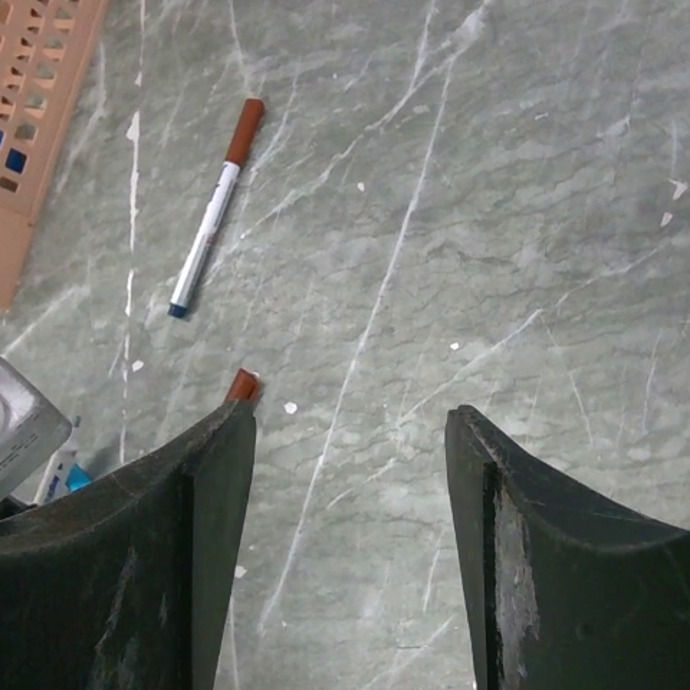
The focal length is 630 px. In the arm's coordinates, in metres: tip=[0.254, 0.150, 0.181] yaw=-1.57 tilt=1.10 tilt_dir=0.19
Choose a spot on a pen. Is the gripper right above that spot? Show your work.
Pen: pixel (253, 108)
Spot straight below the gripper: (488, 444)
Gap right in the image ≈ -0.132 m
Gap up in the image ≈ 0.203 m
Image right, in the arm's axes = (cos(yaw), sin(yaw)) = (cos(-1.57), sin(-1.57)) = (0.001, -1.000)
Image up, in the arm's axes = (-sin(yaw), cos(yaw)) = (1.000, 0.001)
Move = gap right × image right + gap up × image up = -0.132 × (0.001, -1.000) + 0.203 × (1.000, 0.001) = (0.203, 0.132) m
Target = tip + move = (0.254, 0.150) + (0.203, 0.132) = (0.457, 0.282) m
Length of the move = √(0.203² + 0.132²) = 0.242 m
Lined up (within 0.02 m)? 0.242 ≥ 0.02, so no
